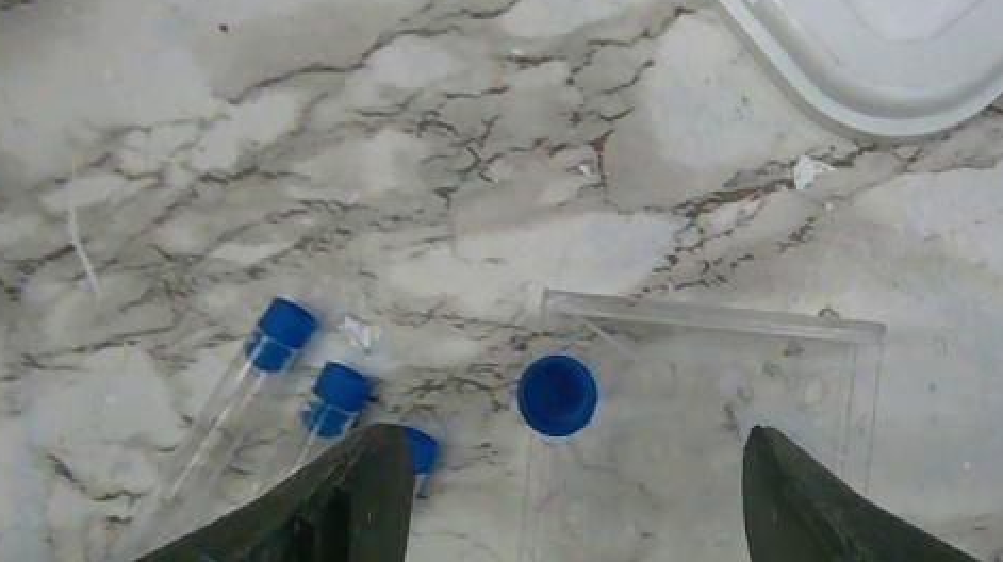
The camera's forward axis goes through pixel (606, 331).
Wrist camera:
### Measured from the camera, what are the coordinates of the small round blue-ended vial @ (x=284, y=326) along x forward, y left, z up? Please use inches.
9.1, 3.2, 0.0

